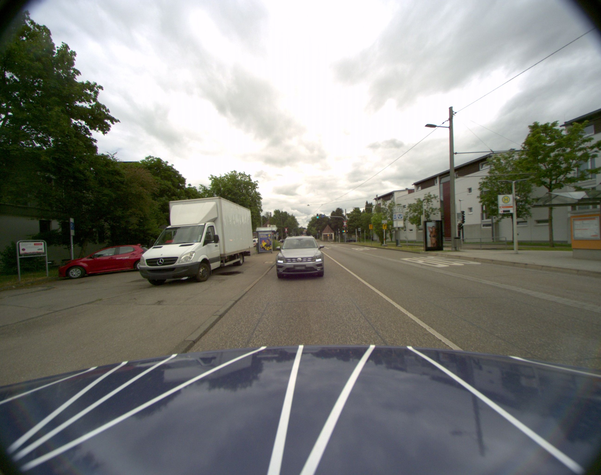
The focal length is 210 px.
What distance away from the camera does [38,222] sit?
1527 centimetres

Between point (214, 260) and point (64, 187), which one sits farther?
point (64, 187)

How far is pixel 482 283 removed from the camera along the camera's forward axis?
7130 mm

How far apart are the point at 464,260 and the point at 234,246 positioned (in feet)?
40.2

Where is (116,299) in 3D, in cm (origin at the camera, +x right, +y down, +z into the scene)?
(-550, 178, 627)

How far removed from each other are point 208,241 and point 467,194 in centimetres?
3456

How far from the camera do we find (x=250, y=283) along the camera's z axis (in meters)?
8.03

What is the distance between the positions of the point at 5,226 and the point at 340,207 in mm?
72929

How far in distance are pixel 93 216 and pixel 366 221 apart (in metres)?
53.6

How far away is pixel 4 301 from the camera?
20.3 feet

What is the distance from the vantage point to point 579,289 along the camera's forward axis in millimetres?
5734

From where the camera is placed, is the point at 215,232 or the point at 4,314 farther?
the point at 215,232

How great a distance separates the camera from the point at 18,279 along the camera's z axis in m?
10.5

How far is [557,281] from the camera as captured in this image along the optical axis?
22.1 feet

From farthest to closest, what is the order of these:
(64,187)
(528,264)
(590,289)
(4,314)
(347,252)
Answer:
1. (347,252)
2. (64,187)
3. (528,264)
4. (590,289)
5. (4,314)

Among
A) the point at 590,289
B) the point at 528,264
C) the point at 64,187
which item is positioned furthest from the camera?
the point at 64,187

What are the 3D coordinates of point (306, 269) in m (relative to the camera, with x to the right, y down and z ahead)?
(0.18, 1.08, 7.62)

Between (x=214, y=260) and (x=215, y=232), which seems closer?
(x=214, y=260)

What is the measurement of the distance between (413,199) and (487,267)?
35.5 m

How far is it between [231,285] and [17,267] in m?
13.8

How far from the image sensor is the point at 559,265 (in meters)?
8.16

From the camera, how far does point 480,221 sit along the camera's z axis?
27.7 metres

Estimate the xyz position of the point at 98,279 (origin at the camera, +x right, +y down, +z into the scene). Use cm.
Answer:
(-983, 191, 1019)
